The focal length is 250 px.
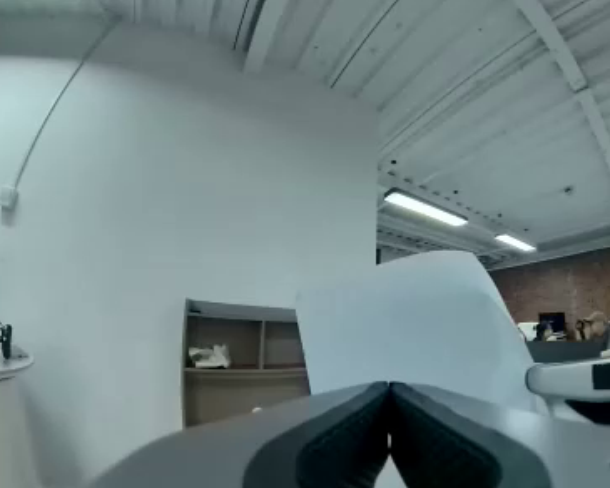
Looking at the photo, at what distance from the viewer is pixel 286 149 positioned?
1.498 meters

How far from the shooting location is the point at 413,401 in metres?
0.078

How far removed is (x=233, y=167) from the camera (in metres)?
1.366

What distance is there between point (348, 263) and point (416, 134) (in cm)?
145.9

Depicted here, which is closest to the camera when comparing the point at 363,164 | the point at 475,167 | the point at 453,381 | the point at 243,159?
the point at 453,381

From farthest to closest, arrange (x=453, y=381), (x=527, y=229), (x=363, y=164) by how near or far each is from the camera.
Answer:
(x=527, y=229), (x=363, y=164), (x=453, y=381)

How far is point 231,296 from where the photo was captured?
1.209 m

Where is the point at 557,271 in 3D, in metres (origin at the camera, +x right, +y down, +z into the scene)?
(4.690, 0.479, 3.193)

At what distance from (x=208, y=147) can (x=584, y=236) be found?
18.412 ft

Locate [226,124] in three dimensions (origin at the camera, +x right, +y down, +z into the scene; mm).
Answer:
(-462, -660, 1411)

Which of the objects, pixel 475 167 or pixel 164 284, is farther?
pixel 475 167

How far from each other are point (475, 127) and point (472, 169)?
66.0 centimetres

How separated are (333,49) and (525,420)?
6.489 ft

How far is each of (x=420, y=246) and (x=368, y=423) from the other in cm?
449.5

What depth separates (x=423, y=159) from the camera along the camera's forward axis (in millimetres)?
2331

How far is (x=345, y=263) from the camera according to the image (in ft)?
4.710

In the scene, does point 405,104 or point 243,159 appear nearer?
point 243,159

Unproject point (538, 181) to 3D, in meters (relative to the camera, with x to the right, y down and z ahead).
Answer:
(2.647, -0.817, 2.081)

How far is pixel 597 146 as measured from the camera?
1303 millimetres

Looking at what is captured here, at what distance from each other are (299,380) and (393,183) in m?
2.321

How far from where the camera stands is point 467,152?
6.776 feet

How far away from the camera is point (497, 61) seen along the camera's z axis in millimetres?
1164

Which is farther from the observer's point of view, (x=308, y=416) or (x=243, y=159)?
(x=243, y=159)
